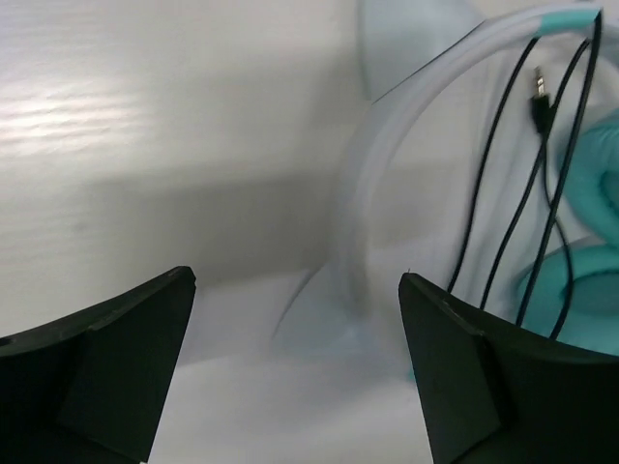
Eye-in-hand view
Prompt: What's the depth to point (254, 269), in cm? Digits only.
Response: 17.3

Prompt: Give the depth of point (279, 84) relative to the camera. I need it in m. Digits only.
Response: 0.155

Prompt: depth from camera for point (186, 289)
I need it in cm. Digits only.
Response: 14.6

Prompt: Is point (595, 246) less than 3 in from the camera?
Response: nope

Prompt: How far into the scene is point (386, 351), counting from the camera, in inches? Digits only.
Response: 8.2

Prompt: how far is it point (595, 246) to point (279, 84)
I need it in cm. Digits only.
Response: 19.1

